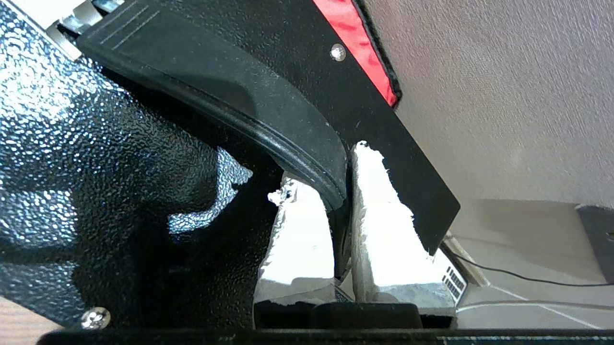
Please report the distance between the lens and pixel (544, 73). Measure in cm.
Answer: approx. 25.7 cm
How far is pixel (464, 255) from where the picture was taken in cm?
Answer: approx. 62.5 cm
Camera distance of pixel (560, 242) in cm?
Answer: approx. 41.8 cm
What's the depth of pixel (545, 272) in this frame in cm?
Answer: approx. 49.9 cm
